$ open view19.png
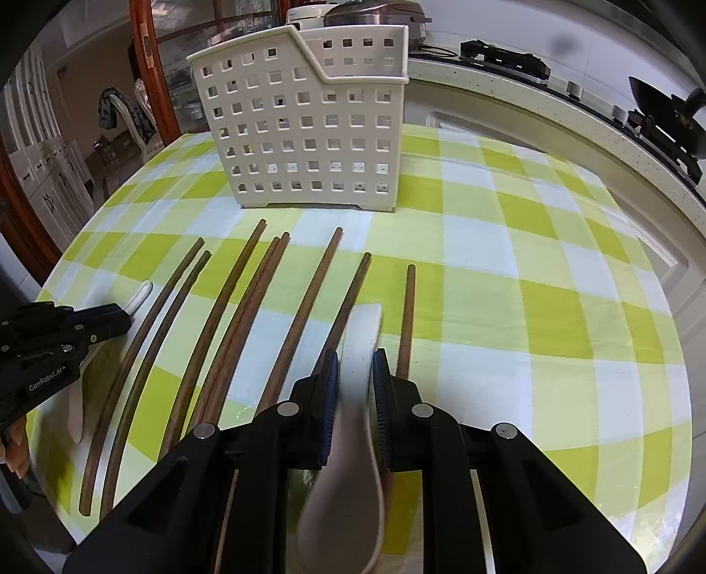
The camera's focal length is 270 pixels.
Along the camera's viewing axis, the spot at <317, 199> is 209 mm out.
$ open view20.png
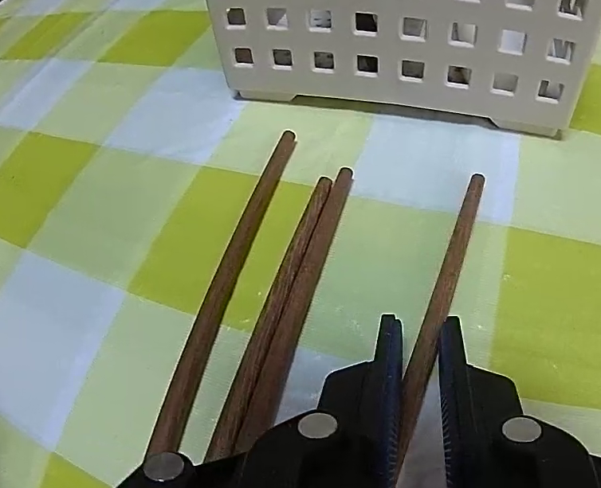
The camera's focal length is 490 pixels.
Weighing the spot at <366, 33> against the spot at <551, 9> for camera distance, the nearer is the spot at <551, 9>.
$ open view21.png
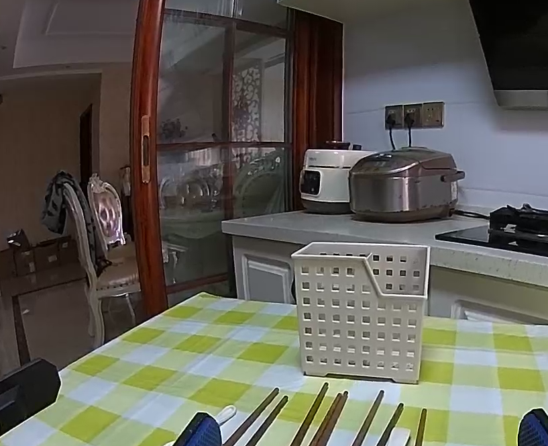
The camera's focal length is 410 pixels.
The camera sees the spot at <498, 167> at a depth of 1204 mm.
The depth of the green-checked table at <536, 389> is 376 mm.
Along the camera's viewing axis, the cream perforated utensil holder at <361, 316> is 436 mm out.
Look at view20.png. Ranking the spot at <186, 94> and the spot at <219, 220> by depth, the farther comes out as the spot at <186, 94>.
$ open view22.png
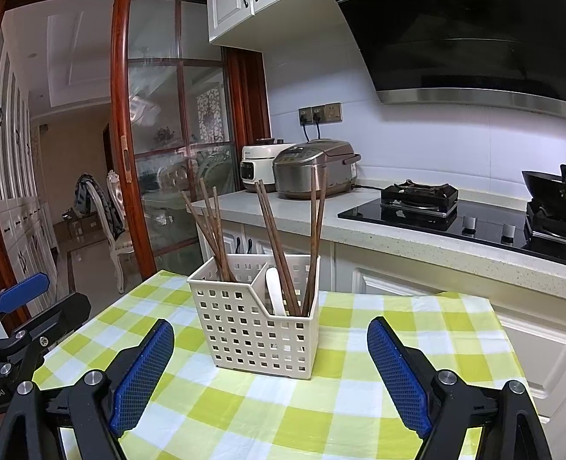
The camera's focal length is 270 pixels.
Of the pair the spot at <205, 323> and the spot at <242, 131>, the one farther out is the spot at <242, 131>.
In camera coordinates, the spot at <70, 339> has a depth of 394 mm.
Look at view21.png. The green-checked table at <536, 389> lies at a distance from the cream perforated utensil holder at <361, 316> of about 226 mm.
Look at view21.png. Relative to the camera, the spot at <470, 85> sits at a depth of 1256 mm.
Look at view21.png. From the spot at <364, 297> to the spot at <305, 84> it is 1466 mm.
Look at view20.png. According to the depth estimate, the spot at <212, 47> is 240 mm from the camera.
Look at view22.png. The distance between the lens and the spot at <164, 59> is 1117 mm.
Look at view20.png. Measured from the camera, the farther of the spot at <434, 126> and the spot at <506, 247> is the spot at <434, 126>.
